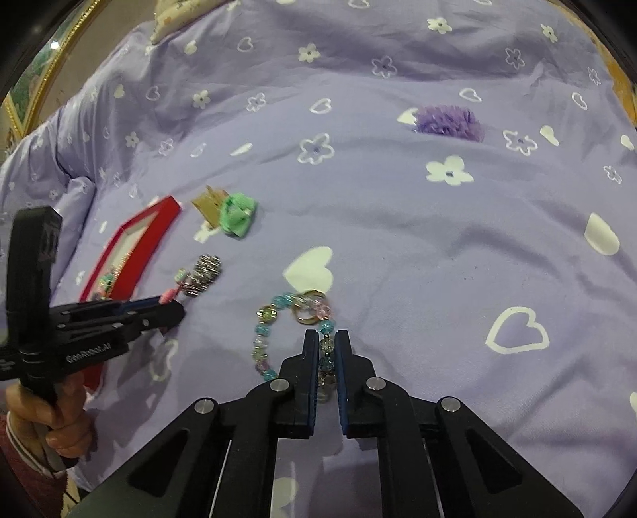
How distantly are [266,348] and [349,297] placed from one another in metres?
0.06

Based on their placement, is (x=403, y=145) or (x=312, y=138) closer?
(x=403, y=145)

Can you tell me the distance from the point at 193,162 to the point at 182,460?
462 millimetres

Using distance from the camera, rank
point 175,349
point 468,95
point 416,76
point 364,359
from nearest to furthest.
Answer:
point 364,359
point 175,349
point 468,95
point 416,76

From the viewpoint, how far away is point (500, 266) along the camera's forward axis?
0.12m

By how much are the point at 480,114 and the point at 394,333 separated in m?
0.33

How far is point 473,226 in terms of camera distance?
14.2cm

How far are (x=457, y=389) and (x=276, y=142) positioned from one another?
331mm

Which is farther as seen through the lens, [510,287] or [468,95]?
[468,95]

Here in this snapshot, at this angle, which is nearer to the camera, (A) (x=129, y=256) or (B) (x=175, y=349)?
(B) (x=175, y=349)

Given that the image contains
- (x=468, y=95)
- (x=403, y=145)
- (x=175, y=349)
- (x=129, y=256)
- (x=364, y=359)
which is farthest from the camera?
(x=468, y=95)

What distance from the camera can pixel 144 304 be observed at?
16.6 cm

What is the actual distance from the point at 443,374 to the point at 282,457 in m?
0.09

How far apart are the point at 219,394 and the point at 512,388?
6.40 inches

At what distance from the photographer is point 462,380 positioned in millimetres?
96

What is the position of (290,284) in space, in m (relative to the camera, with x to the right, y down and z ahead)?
(-0.023, 0.007, 0.169)

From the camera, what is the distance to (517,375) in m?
0.08

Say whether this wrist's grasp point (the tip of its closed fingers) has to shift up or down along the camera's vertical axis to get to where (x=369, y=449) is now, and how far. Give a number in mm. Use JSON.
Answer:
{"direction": "down", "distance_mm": 44}

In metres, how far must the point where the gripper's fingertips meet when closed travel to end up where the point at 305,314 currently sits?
0.03

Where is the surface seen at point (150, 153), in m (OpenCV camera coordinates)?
(-0.419, -0.291, 0.431)

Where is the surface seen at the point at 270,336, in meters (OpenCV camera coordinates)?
(-0.034, 0.040, 0.151)

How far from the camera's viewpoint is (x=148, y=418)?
12.6 cm

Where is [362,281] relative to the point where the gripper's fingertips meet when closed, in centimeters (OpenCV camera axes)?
(2.3, -3.2, 2.4)

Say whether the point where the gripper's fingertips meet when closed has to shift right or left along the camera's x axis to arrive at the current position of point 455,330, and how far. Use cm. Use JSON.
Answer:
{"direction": "right", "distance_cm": 7.0}

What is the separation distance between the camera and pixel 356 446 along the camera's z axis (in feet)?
0.30

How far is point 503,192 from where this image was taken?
0.15m

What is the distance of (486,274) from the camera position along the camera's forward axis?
0.413 feet
